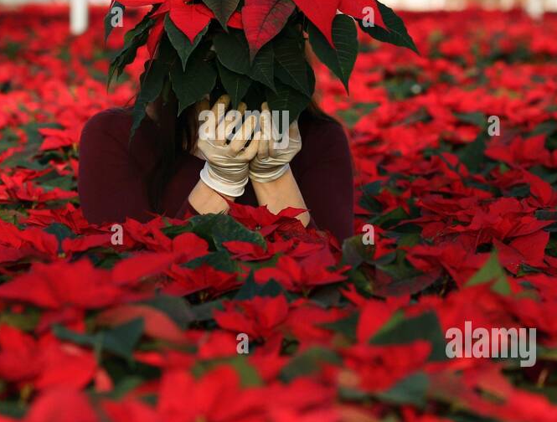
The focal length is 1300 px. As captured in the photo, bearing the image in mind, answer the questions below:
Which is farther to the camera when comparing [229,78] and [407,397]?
[229,78]

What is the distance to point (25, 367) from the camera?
125cm

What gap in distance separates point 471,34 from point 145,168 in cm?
631

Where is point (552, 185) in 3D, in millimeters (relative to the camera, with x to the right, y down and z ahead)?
(658, -62, 3151)

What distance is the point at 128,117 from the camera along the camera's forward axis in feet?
8.49

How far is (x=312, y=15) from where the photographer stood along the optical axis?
6.53ft

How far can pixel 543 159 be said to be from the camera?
323 cm

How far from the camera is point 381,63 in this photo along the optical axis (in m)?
6.52

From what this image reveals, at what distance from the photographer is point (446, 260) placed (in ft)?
5.69

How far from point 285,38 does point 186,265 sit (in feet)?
1.82

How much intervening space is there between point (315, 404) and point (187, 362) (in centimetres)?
14

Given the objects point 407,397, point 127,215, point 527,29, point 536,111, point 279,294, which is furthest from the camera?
point 527,29

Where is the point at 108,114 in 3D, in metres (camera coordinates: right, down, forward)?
(-0.34, -0.19, 2.57)

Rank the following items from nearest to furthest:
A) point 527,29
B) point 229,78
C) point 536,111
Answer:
point 229,78 < point 536,111 < point 527,29

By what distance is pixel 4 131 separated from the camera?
13.0 ft

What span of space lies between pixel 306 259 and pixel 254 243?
12 cm

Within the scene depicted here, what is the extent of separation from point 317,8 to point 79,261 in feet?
2.17

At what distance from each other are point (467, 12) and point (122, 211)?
891cm

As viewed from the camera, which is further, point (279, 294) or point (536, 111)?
point (536, 111)

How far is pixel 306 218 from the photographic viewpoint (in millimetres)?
2358

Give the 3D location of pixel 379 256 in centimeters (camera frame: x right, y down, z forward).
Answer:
(14, 6, 185)

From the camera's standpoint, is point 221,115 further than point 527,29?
No

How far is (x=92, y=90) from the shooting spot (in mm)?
5502
